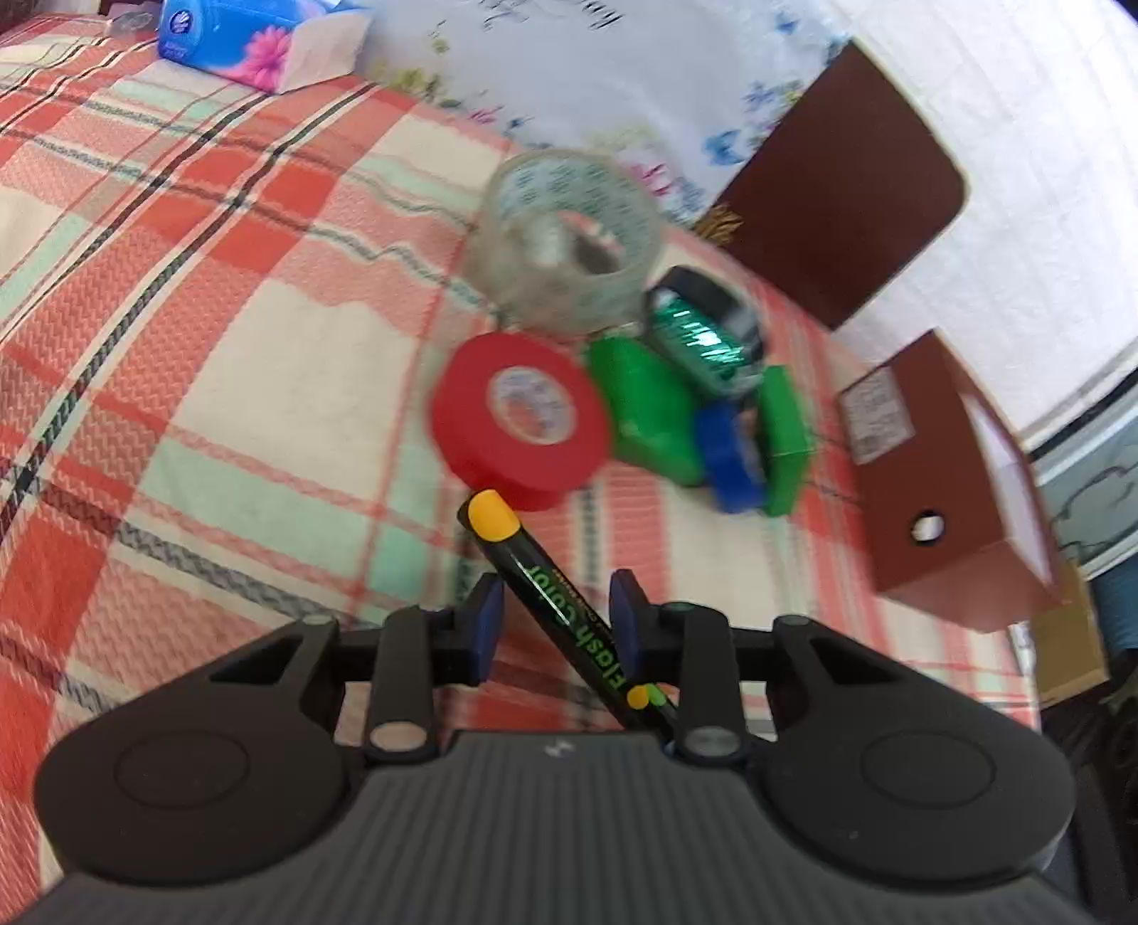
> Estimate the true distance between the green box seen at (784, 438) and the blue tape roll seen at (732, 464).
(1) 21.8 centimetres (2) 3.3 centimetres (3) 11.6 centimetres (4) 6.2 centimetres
2
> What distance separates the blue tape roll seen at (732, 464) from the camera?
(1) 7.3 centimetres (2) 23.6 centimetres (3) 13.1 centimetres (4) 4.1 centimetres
2
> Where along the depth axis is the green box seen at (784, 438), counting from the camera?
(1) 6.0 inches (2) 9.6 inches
2
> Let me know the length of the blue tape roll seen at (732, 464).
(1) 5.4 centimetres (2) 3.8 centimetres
1
